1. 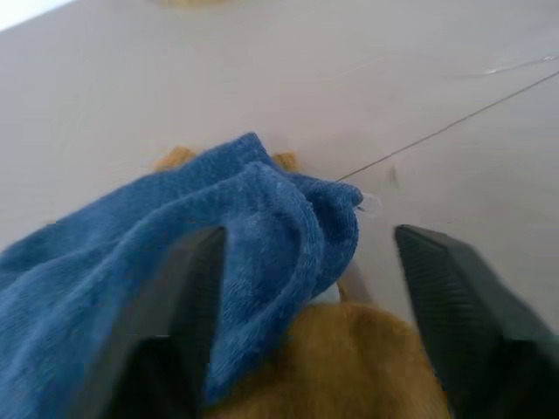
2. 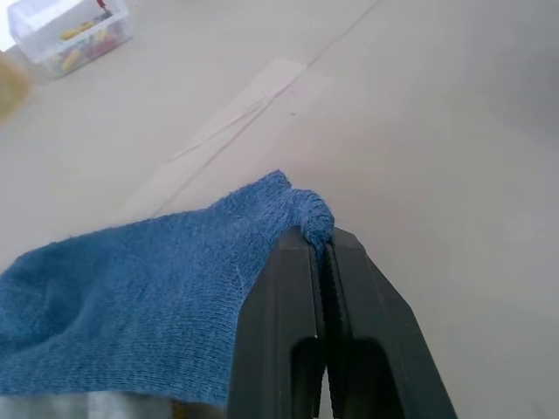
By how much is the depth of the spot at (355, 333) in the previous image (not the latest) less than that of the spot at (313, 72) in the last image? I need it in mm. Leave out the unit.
145
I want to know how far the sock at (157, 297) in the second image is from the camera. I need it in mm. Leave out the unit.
130
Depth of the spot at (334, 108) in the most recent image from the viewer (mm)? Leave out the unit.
216
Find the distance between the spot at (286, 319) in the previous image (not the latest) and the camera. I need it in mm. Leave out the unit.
99
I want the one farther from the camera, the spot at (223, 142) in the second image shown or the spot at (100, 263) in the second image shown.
spot at (223, 142) in the second image shown
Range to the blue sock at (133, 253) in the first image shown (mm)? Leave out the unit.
129
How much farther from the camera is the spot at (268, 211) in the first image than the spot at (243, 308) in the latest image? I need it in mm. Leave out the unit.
66
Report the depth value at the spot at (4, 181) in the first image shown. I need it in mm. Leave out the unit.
242
